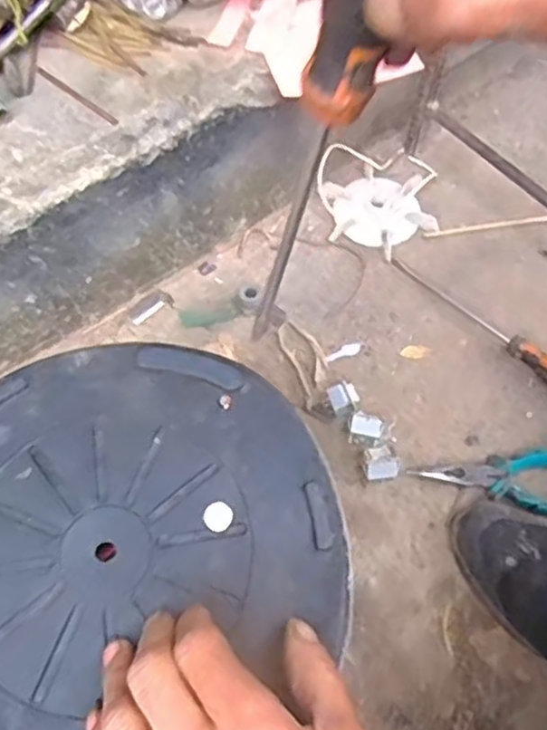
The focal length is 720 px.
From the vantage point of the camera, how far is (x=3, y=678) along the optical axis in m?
0.36

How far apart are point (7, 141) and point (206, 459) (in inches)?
13.63

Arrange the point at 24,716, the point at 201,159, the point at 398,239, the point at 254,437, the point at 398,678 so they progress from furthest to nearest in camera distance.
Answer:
the point at 398,239
the point at 201,159
the point at 398,678
the point at 254,437
the point at 24,716

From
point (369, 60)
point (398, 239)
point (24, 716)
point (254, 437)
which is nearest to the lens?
point (369, 60)

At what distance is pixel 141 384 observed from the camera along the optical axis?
432 mm

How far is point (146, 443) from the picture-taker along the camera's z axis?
419 millimetres

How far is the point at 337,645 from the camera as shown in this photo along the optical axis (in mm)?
373

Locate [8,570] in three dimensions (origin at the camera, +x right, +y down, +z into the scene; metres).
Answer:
(-0.140, 0.108, 0.384)

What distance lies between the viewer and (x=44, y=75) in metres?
0.62

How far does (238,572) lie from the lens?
15.24 inches

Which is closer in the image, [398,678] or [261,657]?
[261,657]

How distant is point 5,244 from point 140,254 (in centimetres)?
14.4

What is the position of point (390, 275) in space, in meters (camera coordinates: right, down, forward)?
(0.123, -0.093, 0.745)

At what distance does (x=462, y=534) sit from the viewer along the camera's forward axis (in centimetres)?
60.5

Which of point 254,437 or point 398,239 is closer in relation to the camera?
point 254,437

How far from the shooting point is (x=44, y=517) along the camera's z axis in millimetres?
397

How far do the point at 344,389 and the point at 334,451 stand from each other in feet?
0.19

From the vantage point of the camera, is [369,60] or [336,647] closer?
[369,60]

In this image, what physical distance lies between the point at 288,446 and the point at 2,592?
0.17 metres

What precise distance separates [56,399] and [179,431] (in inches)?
2.99

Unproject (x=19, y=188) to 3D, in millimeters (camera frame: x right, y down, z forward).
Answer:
(-202, -140, 562)

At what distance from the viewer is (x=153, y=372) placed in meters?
0.43

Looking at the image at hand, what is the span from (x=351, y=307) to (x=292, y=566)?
38.0cm
